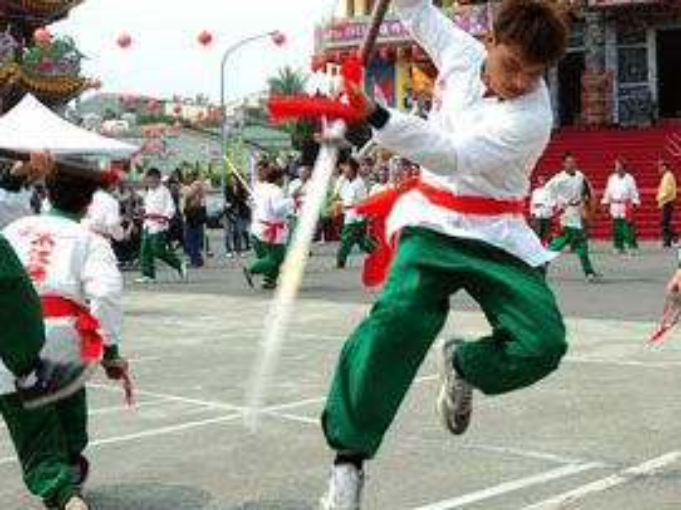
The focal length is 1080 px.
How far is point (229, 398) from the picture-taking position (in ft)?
23.6

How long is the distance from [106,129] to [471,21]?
3559 cm

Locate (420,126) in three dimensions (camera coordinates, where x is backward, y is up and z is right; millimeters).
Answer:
(-3354, 400, 251)

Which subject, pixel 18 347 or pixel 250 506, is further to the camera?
pixel 250 506

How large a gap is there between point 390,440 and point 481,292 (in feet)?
6.83

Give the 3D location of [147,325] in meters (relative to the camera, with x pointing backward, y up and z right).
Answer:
(-11.68, -0.72, -2.00)

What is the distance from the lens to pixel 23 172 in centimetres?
383

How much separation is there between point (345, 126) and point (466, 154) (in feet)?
1.44

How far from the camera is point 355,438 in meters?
3.54

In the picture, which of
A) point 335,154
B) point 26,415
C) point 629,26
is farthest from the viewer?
point 629,26

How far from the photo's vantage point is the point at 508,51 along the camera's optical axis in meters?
3.63

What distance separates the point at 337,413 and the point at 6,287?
3.89 feet

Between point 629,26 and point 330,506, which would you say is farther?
point 629,26

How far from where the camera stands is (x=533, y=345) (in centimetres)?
357

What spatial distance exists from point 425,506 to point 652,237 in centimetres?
2144

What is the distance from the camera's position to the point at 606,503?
14.3 feet

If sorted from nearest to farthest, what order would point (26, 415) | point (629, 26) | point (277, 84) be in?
point (26, 415), point (629, 26), point (277, 84)

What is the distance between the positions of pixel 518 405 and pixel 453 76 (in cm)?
301

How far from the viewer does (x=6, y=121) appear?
21387 millimetres

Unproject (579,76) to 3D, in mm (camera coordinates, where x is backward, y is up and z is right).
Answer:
(-34406, 5802, 7773)

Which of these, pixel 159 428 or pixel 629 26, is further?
pixel 629 26

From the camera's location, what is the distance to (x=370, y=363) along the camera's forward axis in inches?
141

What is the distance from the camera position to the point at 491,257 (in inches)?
148
